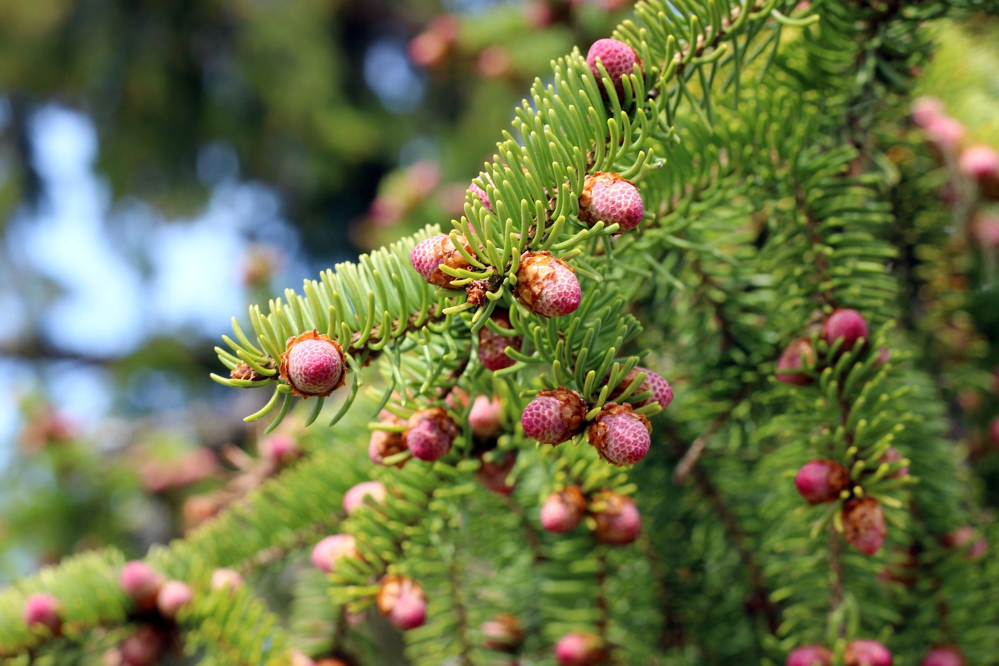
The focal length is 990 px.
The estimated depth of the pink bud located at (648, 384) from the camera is 0.22 m.
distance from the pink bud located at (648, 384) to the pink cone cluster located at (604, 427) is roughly 0.02 m
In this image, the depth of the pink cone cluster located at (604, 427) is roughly 0.20 m.
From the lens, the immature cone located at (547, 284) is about 0.19 m away.
